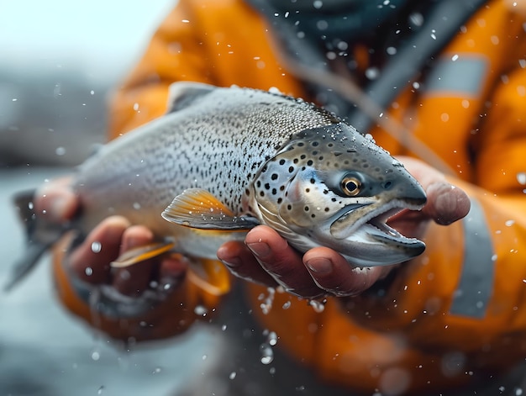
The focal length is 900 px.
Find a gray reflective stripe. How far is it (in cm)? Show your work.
Pixel: (475, 266)
Edge pixels: (471, 316), (479, 203)
Size in the image = √((479 - 471)² + (316 - 203)²) = 113 px
True size ≈ 9.5 cm
Depth = focal length × true size / size in the image = 900 × 9.5 / 113 = 75.7 cm
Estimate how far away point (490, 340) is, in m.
0.811
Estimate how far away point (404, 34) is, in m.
0.864
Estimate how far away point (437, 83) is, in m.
0.853
